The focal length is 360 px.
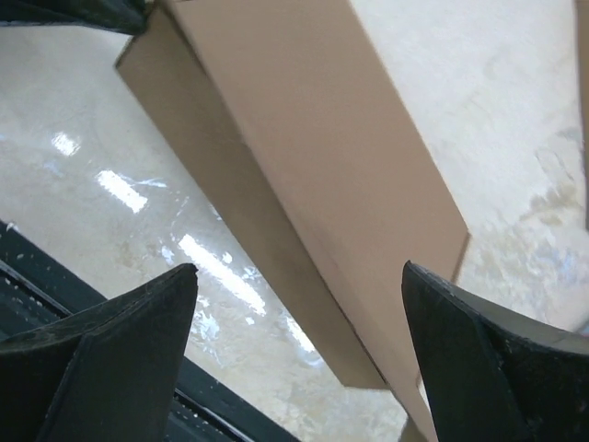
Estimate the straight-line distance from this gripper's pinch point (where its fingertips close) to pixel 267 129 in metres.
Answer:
0.08

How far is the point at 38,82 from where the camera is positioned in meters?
0.33

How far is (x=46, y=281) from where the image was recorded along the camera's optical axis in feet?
1.14

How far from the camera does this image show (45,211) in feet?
1.12

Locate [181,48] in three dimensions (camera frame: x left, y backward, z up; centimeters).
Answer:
(5.8, -17.2, 8.6)

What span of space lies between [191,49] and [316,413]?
0.38m

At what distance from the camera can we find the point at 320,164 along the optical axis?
0.22m

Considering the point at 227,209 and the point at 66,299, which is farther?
the point at 66,299

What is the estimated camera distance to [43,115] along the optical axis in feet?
1.09

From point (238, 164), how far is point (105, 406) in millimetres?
137

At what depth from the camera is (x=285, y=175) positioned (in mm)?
195

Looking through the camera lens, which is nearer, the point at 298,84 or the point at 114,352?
the point at 114,352

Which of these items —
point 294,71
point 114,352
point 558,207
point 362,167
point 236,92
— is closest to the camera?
point 114,352

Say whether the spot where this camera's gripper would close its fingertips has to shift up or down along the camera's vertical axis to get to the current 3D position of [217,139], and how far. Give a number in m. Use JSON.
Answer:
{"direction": "up", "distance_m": 0.065}

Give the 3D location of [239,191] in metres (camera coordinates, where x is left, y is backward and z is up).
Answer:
(0.035, -0.207, 0.020)

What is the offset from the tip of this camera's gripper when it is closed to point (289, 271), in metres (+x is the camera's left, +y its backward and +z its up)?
(0.006, -0.071, -0.009)

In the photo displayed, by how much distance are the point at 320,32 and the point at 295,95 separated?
0.07 metres

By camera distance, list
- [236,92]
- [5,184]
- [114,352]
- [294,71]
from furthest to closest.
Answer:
[5,184]
[294,71]
[236,92]
[114,352]

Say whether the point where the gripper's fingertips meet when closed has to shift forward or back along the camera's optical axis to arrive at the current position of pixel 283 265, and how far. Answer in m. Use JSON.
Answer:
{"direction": "forward", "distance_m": 0.071}

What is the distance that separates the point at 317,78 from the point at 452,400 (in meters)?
0.20

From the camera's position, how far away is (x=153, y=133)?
345mm

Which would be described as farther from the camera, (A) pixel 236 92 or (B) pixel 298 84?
(B) pixel 298 84

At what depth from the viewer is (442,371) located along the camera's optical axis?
0.348 ft

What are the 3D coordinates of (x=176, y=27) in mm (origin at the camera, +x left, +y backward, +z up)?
(59, -167, 93)

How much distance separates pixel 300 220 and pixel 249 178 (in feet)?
0.12

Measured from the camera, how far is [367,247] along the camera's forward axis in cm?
23.4

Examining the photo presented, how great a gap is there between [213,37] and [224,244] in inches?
8.74
